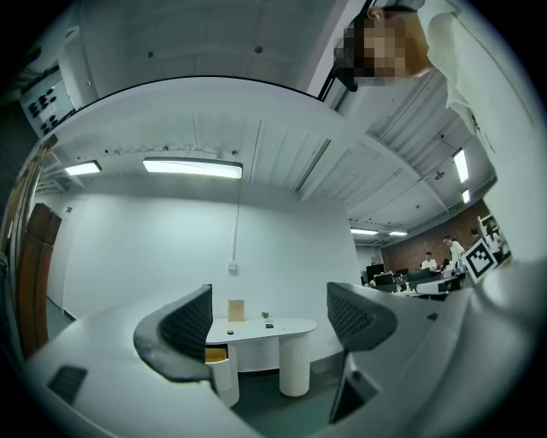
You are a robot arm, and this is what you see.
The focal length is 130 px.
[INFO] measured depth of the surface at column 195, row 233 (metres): 1.45
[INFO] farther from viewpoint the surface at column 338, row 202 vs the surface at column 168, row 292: surface at column 338, row 202
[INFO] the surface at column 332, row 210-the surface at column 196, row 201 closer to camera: surface at column 196, row 201
